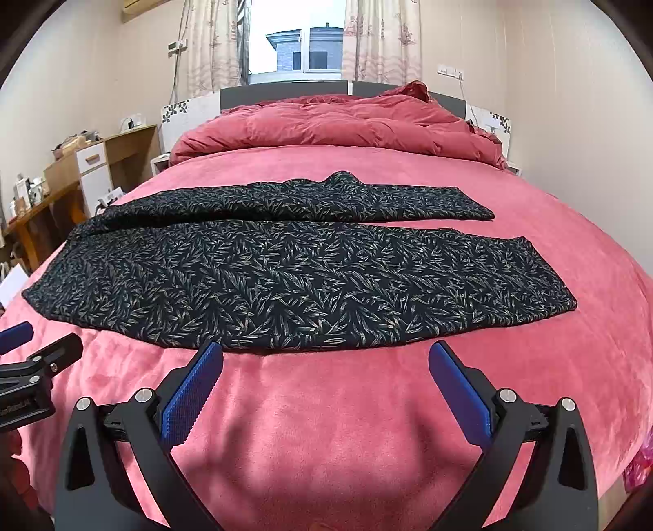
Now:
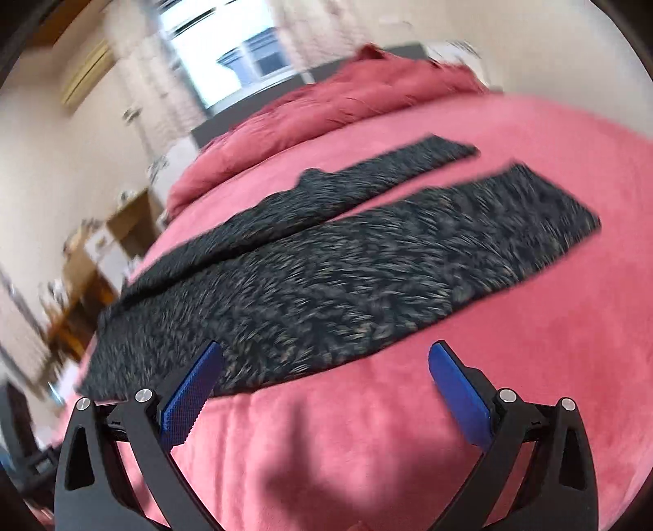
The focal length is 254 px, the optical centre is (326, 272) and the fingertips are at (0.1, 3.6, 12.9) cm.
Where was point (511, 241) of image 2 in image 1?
[511, 294]
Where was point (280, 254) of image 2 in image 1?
[310, 234]
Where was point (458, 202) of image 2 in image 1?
[476, 251]
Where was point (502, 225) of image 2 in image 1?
[506, 280]
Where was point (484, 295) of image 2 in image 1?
[488, 325]
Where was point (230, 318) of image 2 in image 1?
[250, 275]
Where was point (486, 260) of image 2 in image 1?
[492, 300]
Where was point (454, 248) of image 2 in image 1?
[469, 283]
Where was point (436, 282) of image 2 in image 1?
[455, 303]
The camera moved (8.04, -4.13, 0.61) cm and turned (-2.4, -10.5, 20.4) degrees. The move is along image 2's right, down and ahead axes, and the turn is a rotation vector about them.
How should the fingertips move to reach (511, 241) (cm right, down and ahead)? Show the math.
In image 1: (511, 294)
Lens distortion: too large to triangulate
Depth ~ 19.5 cm
Right of the camera ~ 17.9 cm
Down from the camera ~ -3.0 cm
Offset = (right, down, depth) - fingertips = (17.9, -3.0, 19.5) - (0.1, 3.6, 12.9) = (17.8, -6.6, 6.6) cm
Is that point where the fingertips would close? no
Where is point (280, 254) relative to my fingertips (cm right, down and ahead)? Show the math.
In image 1: (310, 234)
Lens distortion: small
Without the rotation = (310, 234) rotated by (2.4, 10.5, -20.4) degrees = (341, 223)
Disparity in x = 341 - 280 = 61 px
Pixels from centre = 341 - 326 = 15 px
Depth = (focal length * move right - pixels from centre * move ahead) / disparity = (254 * 8.04 - 15 * 0.61) / 61 = (2042.16 - 9.15) / 61 = 2033.01 / 61 = 33.3 cm
Right of the camera = (x - centre x) * depth / focal length = (280 - 326) * 33.3 / 254 = -6.0 cm
Down from the camera = (y - centre y) * depth / focal length = (254 - 272) * 33.3 / 254 = -2.4 cm
Offset = (right, down, depth) - fingertips = (-6.0, -2.4, 33.3) - (0.1, 3.6, 12.9) = (-6.1, -6.0, 20.4) cm
Is that point where the fingertips would close? no
